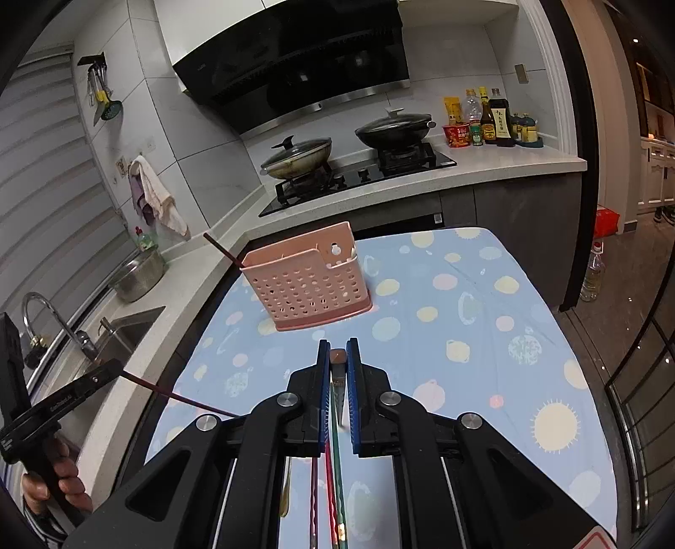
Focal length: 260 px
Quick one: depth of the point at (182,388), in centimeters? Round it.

The camera is 41 centimeters from the point at (182,388).

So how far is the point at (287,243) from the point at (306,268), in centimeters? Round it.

My estimate is 7 centimeters.

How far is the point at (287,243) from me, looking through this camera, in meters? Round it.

Roughly 0.44 meters.

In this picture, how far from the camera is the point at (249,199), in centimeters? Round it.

About 118 centimeters.

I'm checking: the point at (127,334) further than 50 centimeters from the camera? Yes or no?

yes

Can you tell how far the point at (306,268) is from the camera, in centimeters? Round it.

39 centimeters, roughly.

